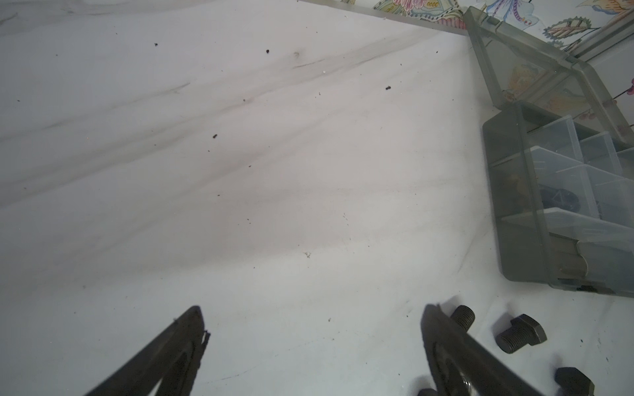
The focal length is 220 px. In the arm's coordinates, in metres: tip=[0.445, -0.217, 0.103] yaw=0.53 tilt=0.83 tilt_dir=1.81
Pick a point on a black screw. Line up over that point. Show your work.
Black screw: at (525, 332)
Going straight down, the gripper lands at: (280, 296)
Offset right in the picture ≈ 0.233 m
Offset up in the picture ≈ -0.037 m
Picture right, in the arm's axes = (cos(yaw), sin(yaw)) = (cos(0.53), sin(0.53)) = (0.863, 0.506)
Picture up, in the arm's axes = (-sin(yaw), cos(yaw)) = (-0.506, 0.863)
Move = offset right * picture right + offset up * picture up = 0.233 * (0.863, 0.506) + (-0.037) * (-0.506, 0.863) = (0.220, 0.086) m
New position = tip + move = (0.445, -0.217) + (0.220, 0.086) = (0.665, -0.131) m
Distance to move = sqrt(0.220^2 + 0.086^2) = 0.236 m
Already lined up (within 0.02 m)? 0.236 >= 0.02, so no
